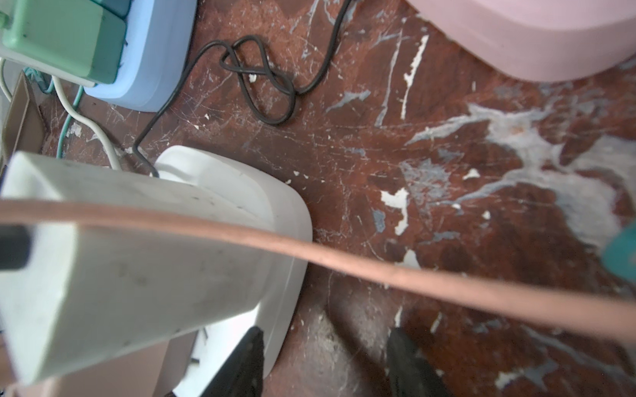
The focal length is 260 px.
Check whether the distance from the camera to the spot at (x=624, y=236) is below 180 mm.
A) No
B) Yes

B

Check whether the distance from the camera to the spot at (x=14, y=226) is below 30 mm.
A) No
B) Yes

A

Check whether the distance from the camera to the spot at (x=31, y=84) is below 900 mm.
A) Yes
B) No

A

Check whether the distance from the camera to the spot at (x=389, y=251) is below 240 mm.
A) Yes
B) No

A

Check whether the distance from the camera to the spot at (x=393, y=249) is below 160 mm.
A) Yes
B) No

A

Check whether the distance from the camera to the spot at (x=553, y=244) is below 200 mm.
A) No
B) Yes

B

